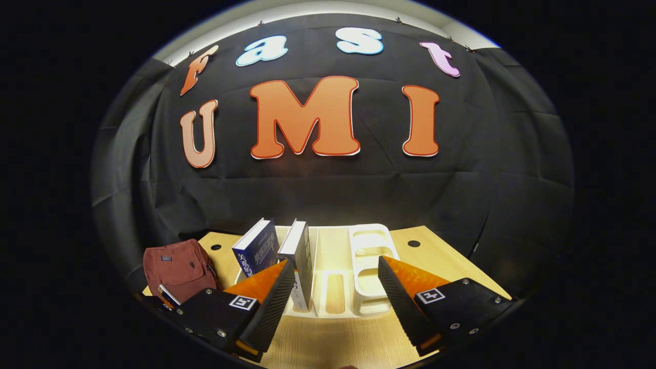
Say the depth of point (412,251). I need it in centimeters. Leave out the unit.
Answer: 52.6
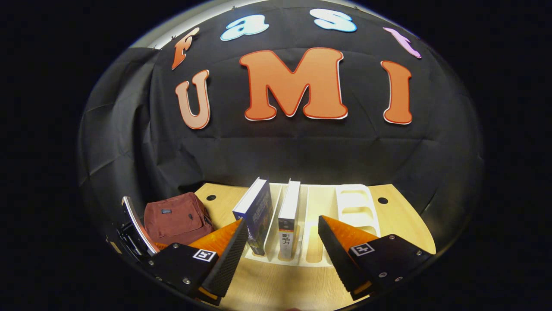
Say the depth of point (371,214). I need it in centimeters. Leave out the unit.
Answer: 25.8
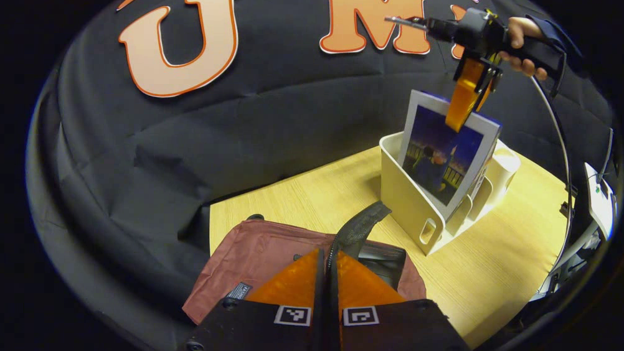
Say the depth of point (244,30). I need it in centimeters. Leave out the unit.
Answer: 27.5
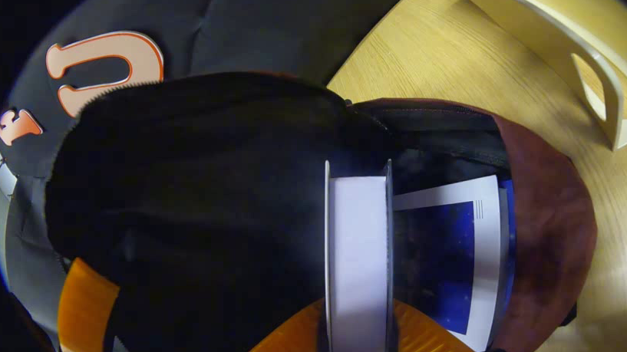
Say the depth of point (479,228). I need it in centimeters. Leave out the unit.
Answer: 15.8
